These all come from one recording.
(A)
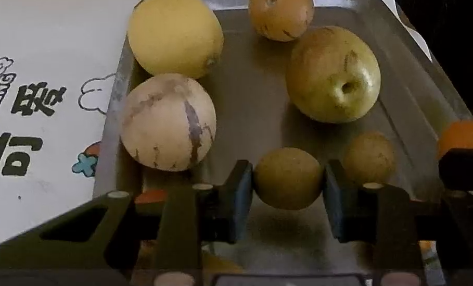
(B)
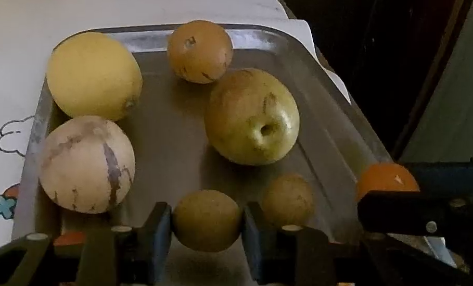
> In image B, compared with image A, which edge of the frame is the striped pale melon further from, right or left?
right
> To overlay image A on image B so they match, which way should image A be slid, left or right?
left
